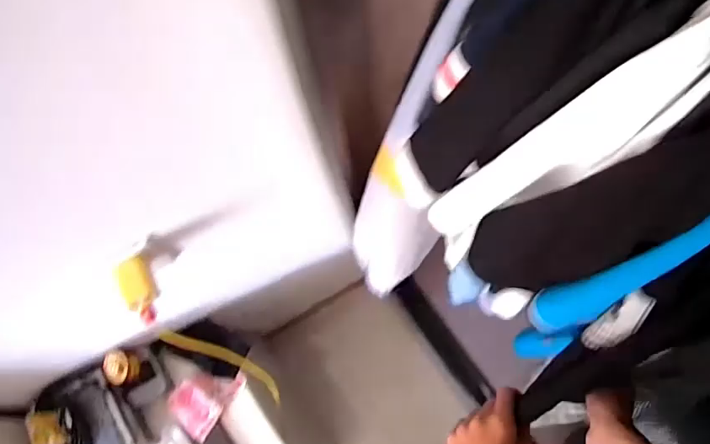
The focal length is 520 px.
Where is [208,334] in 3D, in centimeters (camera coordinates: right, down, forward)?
(-26.8, 20.2, 88.9)

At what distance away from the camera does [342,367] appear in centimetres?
138.7

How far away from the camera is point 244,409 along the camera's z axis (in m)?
0.832

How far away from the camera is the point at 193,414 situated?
0.834 m

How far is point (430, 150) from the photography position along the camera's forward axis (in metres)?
0.377

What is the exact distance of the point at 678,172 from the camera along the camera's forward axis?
8.58 inches

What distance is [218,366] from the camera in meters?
0.845

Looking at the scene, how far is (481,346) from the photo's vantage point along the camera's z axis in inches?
41.57

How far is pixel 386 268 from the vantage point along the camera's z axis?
64.3 centimetres

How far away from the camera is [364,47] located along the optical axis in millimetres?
387
